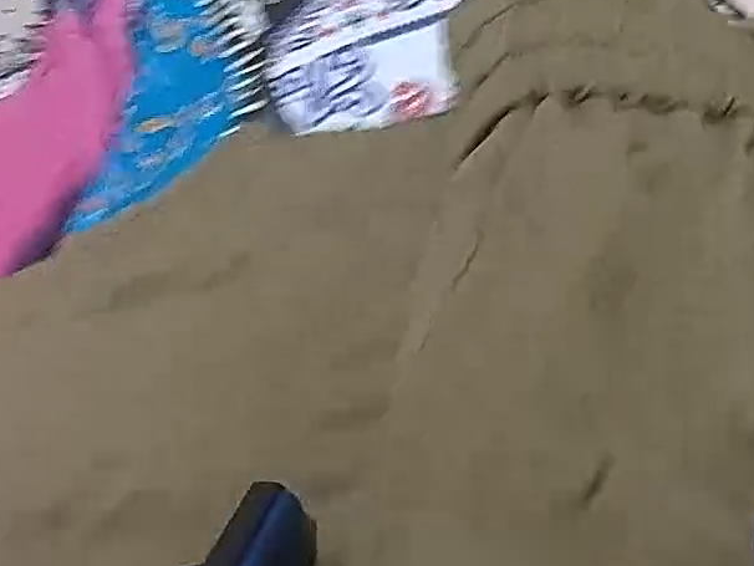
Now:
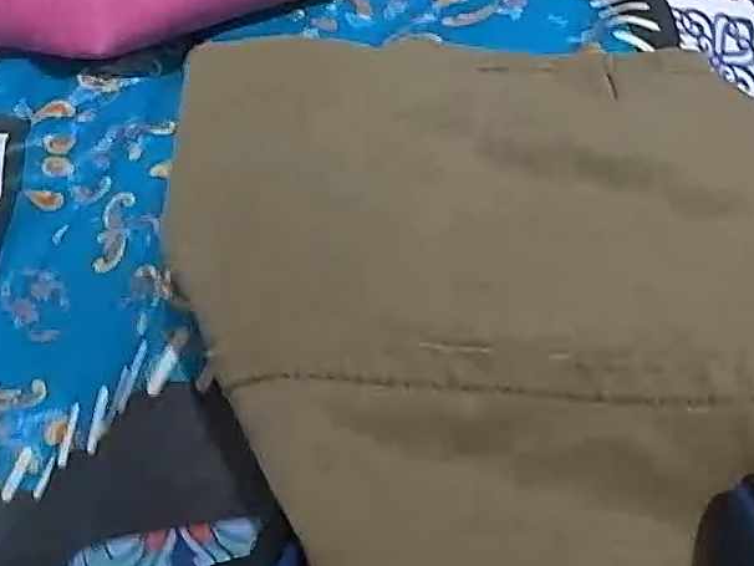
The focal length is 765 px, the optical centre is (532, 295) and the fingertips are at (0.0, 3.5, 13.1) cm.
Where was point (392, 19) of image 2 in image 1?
[112, 204]
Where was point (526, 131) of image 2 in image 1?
[101, 283]
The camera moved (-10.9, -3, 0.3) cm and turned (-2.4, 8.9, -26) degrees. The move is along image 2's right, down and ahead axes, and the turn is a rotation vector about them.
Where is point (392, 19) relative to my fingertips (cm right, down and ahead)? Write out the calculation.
In image 1: (112, 204)
Lens distortion: too large to triangulate
Depth ≈ 20.7 cm
Right of the camera ≈ -4.0 cm
Down from the camera ≈ -7.9 cm
From the fingertips = (right, down, depth) − fingertips = (-4.0, -7.9, 20.7) − (0.0, 3.5, 13.1) = (-4.0, -11.4, 7.6) cm
Between the fingers? no
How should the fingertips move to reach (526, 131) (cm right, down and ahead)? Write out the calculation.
In image 1: (101, 283)
Lens distortion: too large to triangulate
Depth ≈ 13.2 cm
Right of the camera = (x − centre x) × depth ÷ focal length = (526 − 532) × 13.2 ÷ 765 = -0.1 cm
Down from the camera = (y − centre y) × depth ÷ focal length = (131 − 295) × 13.2 ÷ 765 = -2.8 cm
From the fingertips = (right, down, depth) − fingertips = (-0.1, -2.8, 13.2) − (0.0, 3.5, 13.1) = (-0.1, -6.3, 0.1) cm
Between the fingers? no
